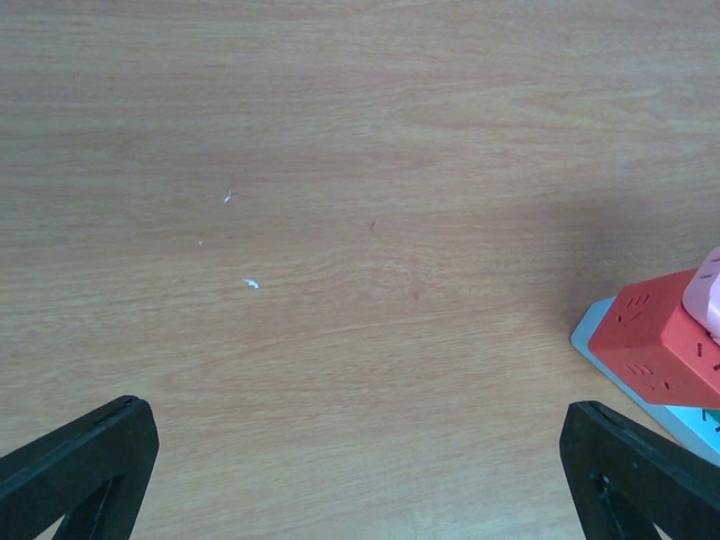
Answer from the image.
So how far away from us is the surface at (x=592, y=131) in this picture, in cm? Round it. Approximately 37 centimetres
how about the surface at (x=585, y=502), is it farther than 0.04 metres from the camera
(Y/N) Y
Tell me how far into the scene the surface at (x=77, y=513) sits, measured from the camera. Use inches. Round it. Approximately 3 inches
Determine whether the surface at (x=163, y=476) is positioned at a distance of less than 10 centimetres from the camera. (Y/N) N
